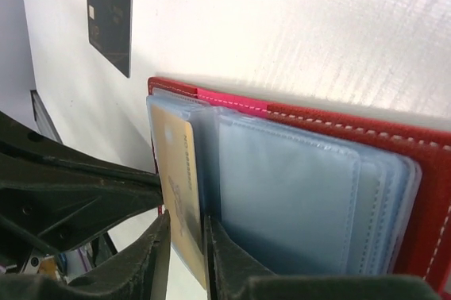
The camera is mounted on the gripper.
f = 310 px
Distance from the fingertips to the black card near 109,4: 16.5 centimeters.
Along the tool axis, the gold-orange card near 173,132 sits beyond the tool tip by 2.2 centimeters.
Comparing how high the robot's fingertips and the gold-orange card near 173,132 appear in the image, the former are lower.
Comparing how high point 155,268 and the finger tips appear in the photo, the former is lower.
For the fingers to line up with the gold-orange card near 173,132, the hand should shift 0.5 centimeters to the left.
